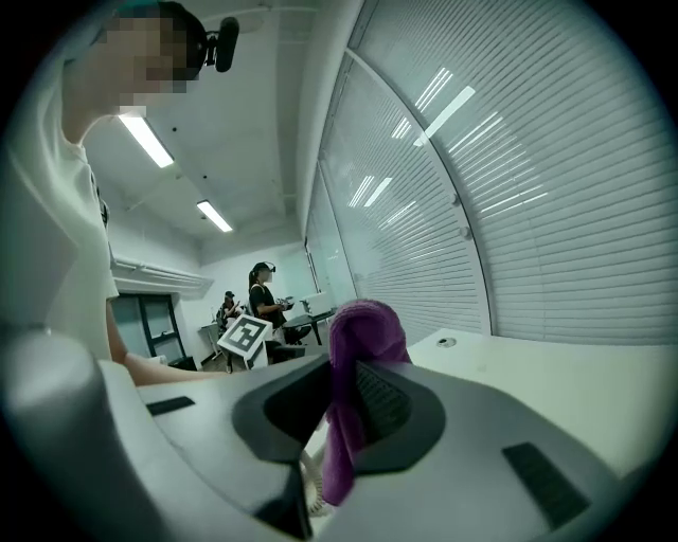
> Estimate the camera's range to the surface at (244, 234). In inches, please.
163 inches
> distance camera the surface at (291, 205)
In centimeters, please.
420 centimeters
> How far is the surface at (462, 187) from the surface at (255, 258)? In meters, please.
4.68 meters
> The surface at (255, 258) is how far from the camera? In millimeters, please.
4165 millimeters
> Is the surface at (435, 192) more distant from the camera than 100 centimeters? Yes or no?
no
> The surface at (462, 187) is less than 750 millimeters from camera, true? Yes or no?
yes
